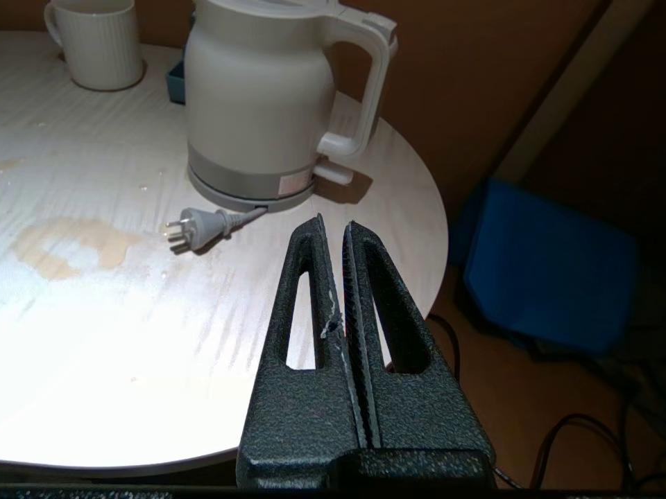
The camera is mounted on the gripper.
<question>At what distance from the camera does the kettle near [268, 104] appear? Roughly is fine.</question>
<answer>It's about 36 centimeters away.</answer>
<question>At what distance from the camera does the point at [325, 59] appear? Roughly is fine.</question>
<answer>It's about 37 centimeters away.</answer>
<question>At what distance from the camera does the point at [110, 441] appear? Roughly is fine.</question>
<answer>It's about 28 centimeters away.</answer>
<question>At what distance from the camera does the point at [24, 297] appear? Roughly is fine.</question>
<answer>It's about 33 centimeters away.</answer>
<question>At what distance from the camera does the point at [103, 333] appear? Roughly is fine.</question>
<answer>It's about 33 centimeters away.</answer>
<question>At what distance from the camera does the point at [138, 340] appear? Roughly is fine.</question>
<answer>It's about 33 centimeters away.</answer>
